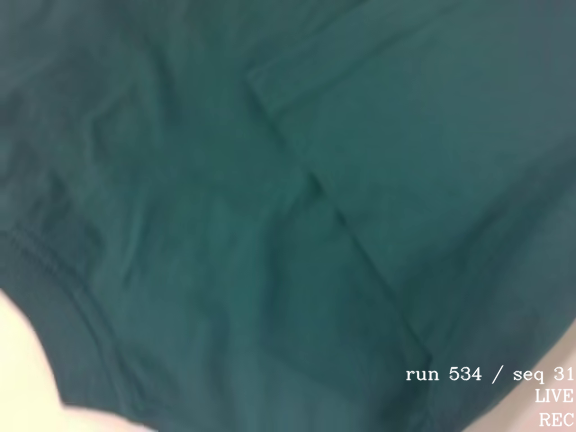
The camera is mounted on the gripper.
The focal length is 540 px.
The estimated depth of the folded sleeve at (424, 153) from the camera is 22 cm.
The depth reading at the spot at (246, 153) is 23 cm.
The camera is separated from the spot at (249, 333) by 21 cm.
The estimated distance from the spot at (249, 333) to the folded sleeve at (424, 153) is 10 cm.
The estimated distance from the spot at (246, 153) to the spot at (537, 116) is 12 cm.
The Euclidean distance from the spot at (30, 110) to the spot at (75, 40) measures 4 cm.
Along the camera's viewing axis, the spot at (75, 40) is 25 cm out.
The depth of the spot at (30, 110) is 24 cm.
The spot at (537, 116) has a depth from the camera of 21 cm.
